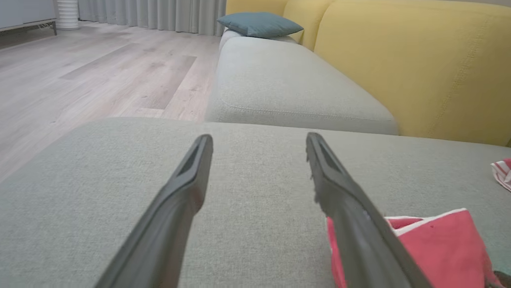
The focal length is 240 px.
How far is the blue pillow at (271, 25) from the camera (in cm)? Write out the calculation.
Real size ≈ 55.8 cm
Edges: (223, 25), (299, 25)
Apparent size = 299 - 223 = 76 px
Depth = focal length * real size / apparent size = 240 * 55.8 / 76 = 176.2 cm
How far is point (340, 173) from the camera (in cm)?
8.0
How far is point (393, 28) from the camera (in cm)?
84.0
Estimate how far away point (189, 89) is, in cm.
156.1
